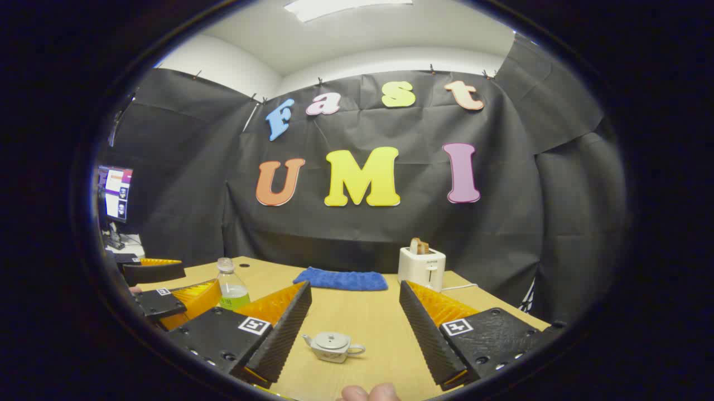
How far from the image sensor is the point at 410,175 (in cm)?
75.4

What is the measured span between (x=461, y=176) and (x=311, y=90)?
1.238m

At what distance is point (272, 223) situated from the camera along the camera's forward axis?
0.876 meters

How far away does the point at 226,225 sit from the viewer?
0.946m

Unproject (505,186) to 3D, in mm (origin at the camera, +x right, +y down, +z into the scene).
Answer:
(659, -95, 600)

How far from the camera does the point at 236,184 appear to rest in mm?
982

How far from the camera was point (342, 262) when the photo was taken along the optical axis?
78.1cm

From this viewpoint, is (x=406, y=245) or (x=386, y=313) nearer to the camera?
(x=386, y=313)

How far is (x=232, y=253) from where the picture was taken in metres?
0.913

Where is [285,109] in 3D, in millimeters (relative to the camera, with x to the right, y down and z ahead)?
(-544, -803, 1058)

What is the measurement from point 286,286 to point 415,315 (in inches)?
23.62

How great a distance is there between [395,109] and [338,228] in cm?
77.9

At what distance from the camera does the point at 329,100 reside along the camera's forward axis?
3.173ft

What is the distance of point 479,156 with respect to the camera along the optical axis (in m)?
0.641

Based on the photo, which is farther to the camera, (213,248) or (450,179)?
(213,248)

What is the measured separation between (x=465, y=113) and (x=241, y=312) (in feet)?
3.532

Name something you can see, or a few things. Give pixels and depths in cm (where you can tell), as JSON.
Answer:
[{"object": "water bottle", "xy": [231, 293]}, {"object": "small lidded teapot", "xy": [333, 346]}, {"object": "bench", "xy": [368, 312], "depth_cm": 41.4}]

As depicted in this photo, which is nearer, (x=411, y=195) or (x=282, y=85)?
(x=411, y=195)
